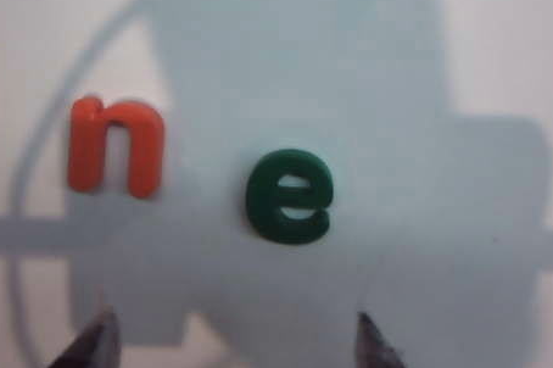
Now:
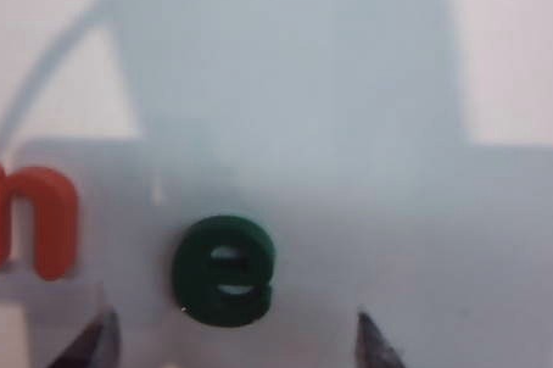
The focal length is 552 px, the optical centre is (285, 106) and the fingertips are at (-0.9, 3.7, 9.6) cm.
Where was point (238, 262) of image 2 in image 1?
[301, 189]
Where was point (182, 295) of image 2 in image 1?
[253, 215]
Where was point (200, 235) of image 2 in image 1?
[269, 164]
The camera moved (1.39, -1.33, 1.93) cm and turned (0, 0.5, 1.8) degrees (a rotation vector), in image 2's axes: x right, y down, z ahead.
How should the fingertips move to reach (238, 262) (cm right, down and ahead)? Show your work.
In image 1: (301, 189)
Lens distortion: small
Without the rotation = (301, 189) rotated by (0, -0.5, -1.8) degrees = (299, 189)
Shift in y = 189 − 262 = -73 px
Pixels from centre = 189 − 106 = 83 px
Depth = (focal length × move down − pixels from centre × move ahead) ÷ shift = (552 × (-1.33) − 83 × 1.93) ÷ (-73) = (-734.16 − 160.19) ÷ (-73) = -894.35 ÷ (-73) = 12.3 cm
Right of the camera = (x − centre x) × depth ÷ focal length = (238 − 285) × 12.3 ÷ 552 = -1.0 cm
Down from the camera = (y − centre y) × depth ÷ focal length = (262 − 106) × 12.3 ÷ 552 = 3.5 cm
Offset = (right, down, depth) − fingertips = (-1.0, 3.5, 12.3) − (-0.9, 3.7, 9.6) = (-0.1, -0.2, 2.7) cm
Would the fingertips close on that exact spot? no
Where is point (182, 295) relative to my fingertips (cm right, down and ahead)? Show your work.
In image 1: (253, 215)
Lens distortion: small
Without the rotation = (253, 215) rotated by (0, -0.5, -1.8) degrees = (252, 216)
Shift in y = 216 − 295 = -79 px
Pixels from centre = 216 − 106 = 110 px
Depth = (focal length × move down − pixels from centre × move ahead) ÷ shift = (552 × (-1.33) − 110 × 1.93) ÷ (-79) = (-734.16 − 212.3) ÷ (-79) = -946.46 ÷ (-79) = 12.0 cm
Right of the camera = (x − centre x) × depth ÷ focal length = (182 − 285) × 12.0 ÷ 552 = -2.2 cm
Down from the camera = (y − centre y) × depth ÷ focal length = (295 − 106) × 12.0 ÷ 552 = 4.1 cm
Offset = (right, down, depth) − fingertips = (-2.2, 4.1, 12.0) − (-0.9, 3.7, 9.6) = (-1.3, 0.4, 2.4) cm
Would the fingertips close on that exact spot? no
